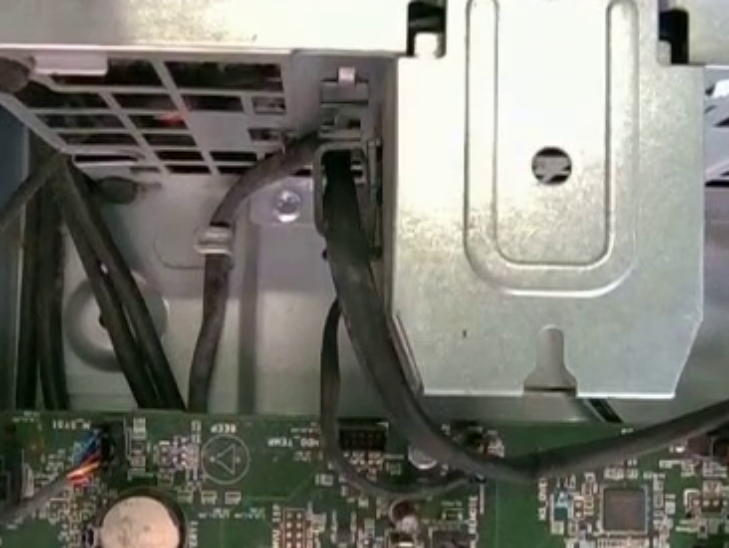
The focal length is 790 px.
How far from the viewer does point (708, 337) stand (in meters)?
0.222

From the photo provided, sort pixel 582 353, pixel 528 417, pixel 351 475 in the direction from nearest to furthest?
1. pixel 582 353
2. pixel 351 475
3. pixel 528 417

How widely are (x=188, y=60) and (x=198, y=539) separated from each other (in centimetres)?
12.1

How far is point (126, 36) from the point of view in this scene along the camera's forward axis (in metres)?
0.126

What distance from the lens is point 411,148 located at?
4.91 inches

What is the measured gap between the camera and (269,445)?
198mm

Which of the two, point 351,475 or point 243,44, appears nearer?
point 243,44

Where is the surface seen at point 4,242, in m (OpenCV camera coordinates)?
(-0.095, -0.009, 0.206)

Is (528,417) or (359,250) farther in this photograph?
(528,417)

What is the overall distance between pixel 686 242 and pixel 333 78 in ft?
0.207

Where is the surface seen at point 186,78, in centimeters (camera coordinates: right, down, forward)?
(-3.1, -3.4, 14.0)

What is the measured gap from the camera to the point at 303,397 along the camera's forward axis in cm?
21.3

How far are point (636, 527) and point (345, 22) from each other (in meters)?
0.146

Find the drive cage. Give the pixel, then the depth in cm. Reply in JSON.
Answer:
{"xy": [548, 112], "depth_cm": 12.6}

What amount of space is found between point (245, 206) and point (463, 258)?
10.6cm

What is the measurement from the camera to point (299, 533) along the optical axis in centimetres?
19.5

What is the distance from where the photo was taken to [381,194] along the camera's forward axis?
0.462 ft

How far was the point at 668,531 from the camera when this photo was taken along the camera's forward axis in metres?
0.202
